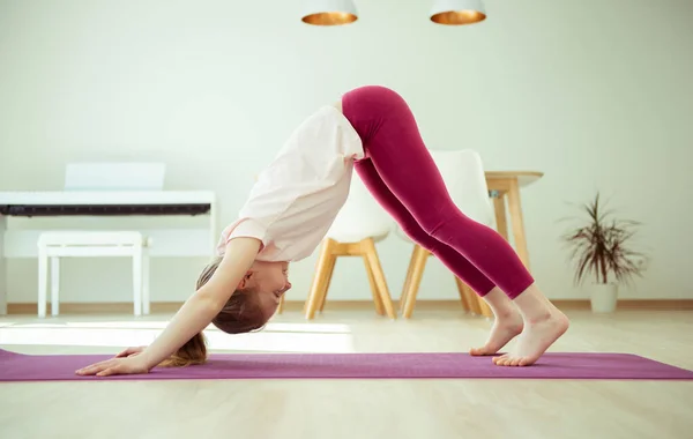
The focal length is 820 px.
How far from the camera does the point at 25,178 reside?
5.86 m

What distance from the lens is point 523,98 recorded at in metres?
5.98

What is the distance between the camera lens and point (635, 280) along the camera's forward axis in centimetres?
590

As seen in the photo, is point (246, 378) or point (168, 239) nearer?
point (246, 378)

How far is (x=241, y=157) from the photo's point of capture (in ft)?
19.4

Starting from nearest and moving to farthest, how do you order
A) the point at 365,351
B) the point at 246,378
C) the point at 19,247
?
the point at 246,378 < the point at 365,351 < the point at 19,247

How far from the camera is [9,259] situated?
230 inches

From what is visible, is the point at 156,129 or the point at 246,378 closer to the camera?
the point at 246,378

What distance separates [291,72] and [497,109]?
152cm

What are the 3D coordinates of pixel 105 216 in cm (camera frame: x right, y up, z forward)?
(-163, 2, 557)

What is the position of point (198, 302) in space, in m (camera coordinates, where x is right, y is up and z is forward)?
(-0.31, -0.17, 1.73)

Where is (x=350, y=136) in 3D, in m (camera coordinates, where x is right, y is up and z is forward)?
(0.01, 0.21, 2.07)

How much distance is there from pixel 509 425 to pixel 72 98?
209 inches

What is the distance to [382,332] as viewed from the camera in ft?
11.4

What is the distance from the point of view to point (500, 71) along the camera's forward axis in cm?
600

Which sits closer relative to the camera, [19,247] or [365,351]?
[365,351]

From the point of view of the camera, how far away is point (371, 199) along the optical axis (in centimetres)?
438

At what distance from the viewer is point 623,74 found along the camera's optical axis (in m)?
6.00

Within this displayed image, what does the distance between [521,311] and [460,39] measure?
4276 mm

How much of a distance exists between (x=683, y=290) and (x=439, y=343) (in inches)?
145

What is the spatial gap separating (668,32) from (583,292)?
201 cm

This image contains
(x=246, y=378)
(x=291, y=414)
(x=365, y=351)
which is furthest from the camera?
(x=365, y=351)

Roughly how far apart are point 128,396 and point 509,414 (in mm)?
697
